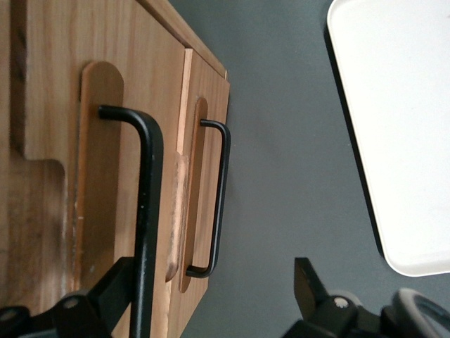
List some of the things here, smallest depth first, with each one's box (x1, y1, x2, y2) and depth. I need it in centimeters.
- wooden cabinet: [0, 0, 229, 337], 12.0 cm
- white tray: [328, 0, 450, 276], 34.7 cm

